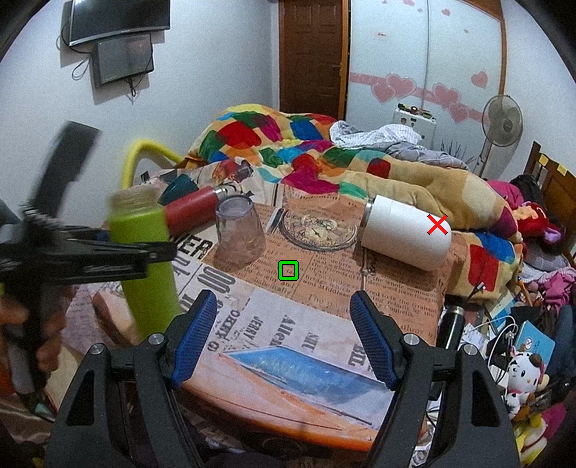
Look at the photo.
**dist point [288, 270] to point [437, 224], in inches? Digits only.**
9.1

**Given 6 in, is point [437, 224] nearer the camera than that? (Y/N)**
N

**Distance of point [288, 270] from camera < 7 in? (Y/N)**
N

